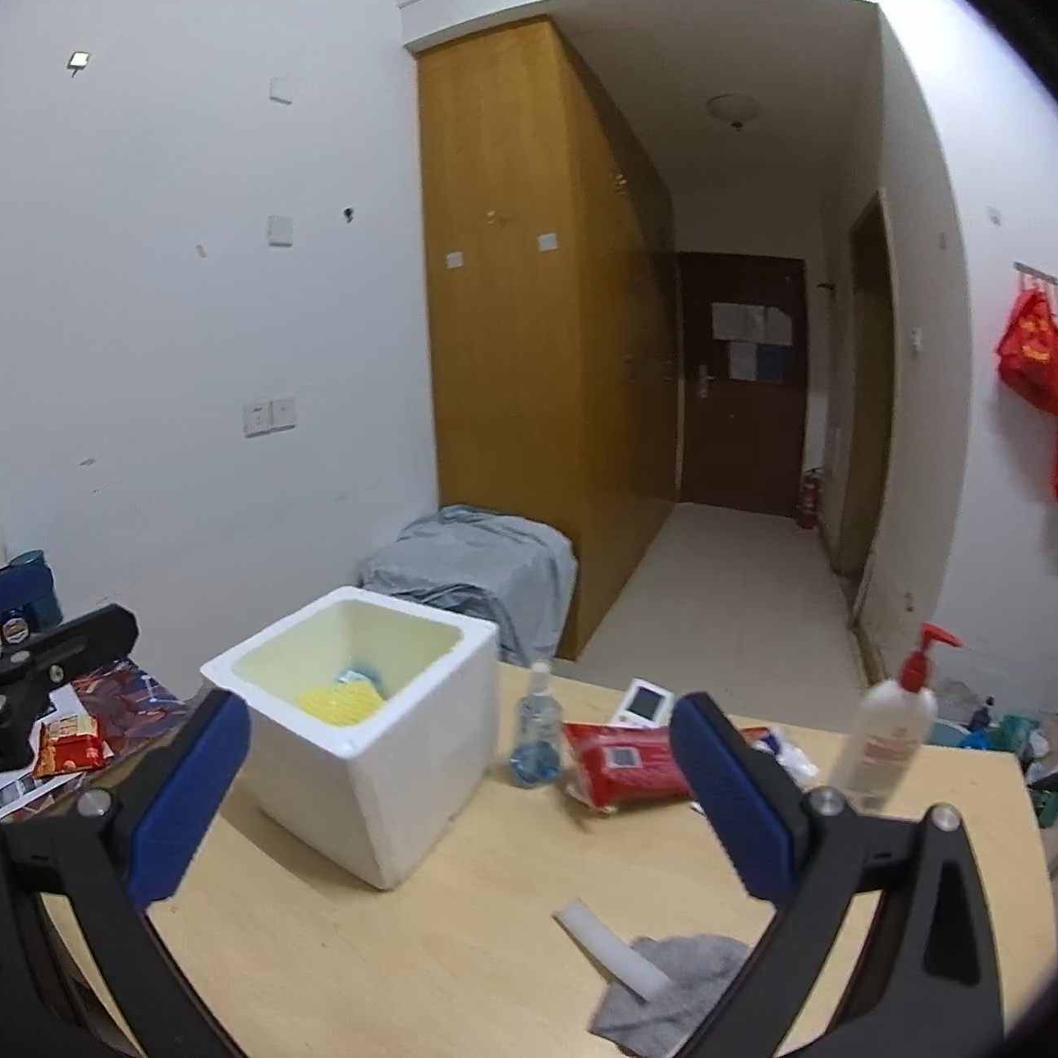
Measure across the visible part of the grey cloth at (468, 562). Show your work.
Actual size ~ 64.9 cm
Edge pixels: (403, 530), (567, 612)
Size in the image = sqrt((567 - 403)**2 + (612 - 530)**2) = 183 px
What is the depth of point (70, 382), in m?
0.768
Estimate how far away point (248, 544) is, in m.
1.258
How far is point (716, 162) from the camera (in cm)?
227.7
